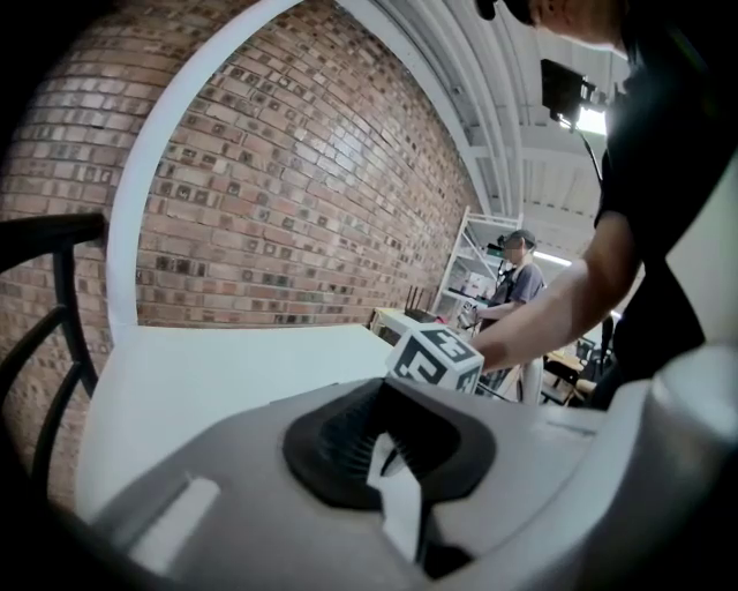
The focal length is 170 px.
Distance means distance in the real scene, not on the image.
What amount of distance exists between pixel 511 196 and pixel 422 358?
2.871 metres

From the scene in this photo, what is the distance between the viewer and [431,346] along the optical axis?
147mm

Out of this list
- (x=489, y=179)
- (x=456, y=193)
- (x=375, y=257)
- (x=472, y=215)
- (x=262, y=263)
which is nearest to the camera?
(x=262, y=263)

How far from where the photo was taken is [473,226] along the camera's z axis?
1741 millimetres

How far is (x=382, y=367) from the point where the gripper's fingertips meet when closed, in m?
0.420

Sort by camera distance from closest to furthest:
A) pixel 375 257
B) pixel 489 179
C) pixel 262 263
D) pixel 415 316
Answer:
pixel 262 263
pixel 375 257
pixel 415 316
pixel 489 179

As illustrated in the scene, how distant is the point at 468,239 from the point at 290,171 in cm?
194.8

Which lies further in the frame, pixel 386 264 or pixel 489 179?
pixel 489 179

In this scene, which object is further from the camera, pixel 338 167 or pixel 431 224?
pixel 431 224

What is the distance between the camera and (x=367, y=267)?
40.16 inches

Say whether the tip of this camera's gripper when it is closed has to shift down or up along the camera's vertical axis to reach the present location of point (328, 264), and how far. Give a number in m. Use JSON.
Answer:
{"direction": "up", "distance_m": 0.194}

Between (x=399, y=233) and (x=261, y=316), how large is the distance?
0.940m

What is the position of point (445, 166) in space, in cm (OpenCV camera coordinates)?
(63.2, -107.4, 121.5)

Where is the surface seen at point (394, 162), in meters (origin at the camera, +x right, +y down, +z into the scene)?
(0.141, -0.770, 0.873)

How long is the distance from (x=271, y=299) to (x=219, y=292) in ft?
0.701

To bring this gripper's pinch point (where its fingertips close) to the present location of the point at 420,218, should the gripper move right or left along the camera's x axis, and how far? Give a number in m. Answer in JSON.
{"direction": "right", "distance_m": 0.359}

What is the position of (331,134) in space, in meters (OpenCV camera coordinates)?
(-0.173, -0.698, 0.595)

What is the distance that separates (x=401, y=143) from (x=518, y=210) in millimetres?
2345

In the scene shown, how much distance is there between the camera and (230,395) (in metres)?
0.223

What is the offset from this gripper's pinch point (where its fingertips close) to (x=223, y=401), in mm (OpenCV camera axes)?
(-249, 123, 96)

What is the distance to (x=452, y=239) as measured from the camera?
5.547 ft

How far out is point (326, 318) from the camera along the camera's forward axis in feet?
3.070

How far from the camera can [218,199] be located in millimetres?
437

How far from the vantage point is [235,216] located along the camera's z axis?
499mm

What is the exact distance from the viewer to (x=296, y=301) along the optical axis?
78.2 centimetres

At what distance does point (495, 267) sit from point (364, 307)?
1.340 m

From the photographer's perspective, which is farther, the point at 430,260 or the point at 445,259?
the point at 445,259
